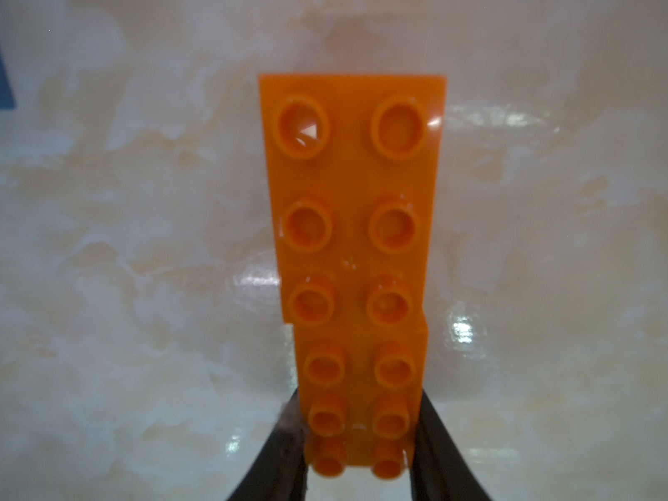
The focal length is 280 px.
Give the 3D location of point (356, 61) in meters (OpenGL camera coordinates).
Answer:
(0.005, 0.040, -0.063)

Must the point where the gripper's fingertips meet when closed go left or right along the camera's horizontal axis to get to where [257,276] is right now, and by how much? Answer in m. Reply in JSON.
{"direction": "left", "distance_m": 0.029}

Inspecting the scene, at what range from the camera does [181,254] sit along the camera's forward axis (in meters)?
0.09

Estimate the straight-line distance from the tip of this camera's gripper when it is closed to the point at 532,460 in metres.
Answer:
0.07

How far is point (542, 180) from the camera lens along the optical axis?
6.8 cm

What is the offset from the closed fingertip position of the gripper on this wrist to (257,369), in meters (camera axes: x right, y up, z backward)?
(-0.032, 0.012, -0.002)

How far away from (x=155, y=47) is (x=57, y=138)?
3.5 cm

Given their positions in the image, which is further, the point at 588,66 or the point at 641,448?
the point at 641,448

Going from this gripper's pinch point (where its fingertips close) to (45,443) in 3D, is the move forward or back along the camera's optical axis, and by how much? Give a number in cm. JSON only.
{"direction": "forward", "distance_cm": 2.5}

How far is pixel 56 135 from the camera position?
75 mm

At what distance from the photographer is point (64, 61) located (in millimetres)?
69

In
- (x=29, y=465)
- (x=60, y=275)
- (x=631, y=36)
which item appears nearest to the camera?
(x=631, y=36)

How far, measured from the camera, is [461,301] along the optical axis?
82mm

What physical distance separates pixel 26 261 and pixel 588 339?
0.568ft

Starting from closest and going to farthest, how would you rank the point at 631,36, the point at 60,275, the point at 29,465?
the point at 631,36, the point at 60,275, the point at 29,465

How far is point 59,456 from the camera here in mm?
123

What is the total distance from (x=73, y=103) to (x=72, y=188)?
0.81 inches

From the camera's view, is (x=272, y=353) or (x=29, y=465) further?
(x=29, y=465)

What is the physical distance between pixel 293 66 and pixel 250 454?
0.13 meters

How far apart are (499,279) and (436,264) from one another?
0.76 inches

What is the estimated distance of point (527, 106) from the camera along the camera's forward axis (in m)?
0.06

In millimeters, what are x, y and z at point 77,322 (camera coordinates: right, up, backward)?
(-83, -22, -97)

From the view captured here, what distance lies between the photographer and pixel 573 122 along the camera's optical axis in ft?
0.21

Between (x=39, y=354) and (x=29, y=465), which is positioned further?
(x=29, y=465)

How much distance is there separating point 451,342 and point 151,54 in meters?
0.11

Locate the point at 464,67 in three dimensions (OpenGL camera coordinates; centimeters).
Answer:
(3.0, 3.9, -6.1)

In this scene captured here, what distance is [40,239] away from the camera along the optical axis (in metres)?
0.09
